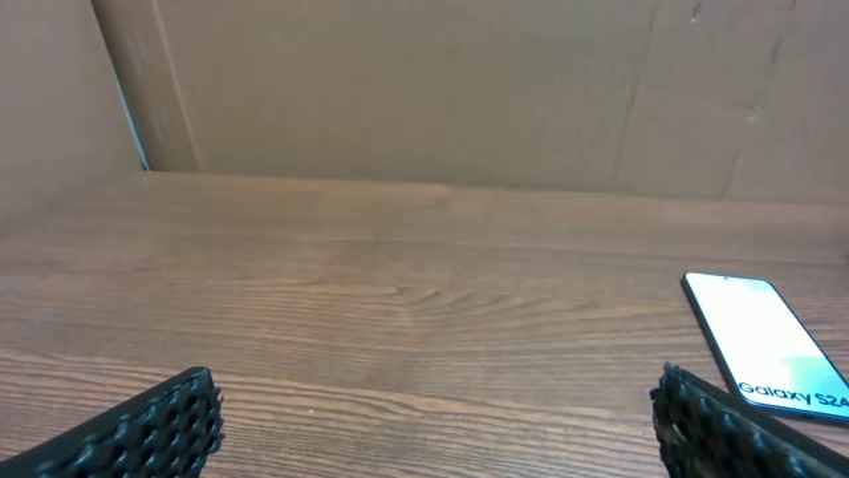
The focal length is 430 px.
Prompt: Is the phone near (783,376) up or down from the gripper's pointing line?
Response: down

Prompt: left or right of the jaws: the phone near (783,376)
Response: right

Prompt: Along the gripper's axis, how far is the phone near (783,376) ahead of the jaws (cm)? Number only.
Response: 15.9

